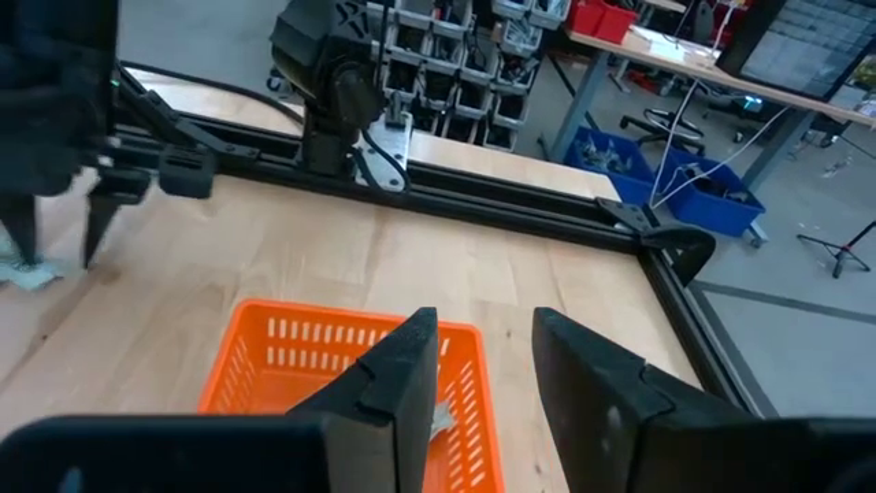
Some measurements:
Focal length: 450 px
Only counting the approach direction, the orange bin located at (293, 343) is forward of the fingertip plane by 15cm.
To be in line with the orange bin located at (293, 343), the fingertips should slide 11cm to the left.
